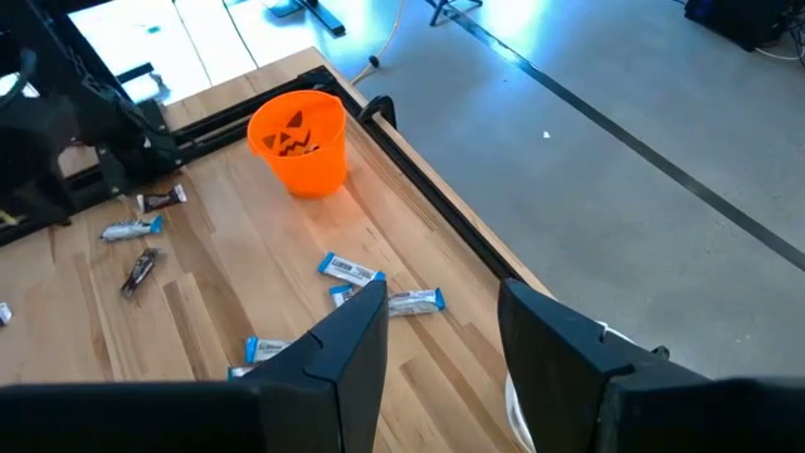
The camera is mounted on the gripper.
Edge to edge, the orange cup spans 14.0 cm.
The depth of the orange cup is 68.4 cm.
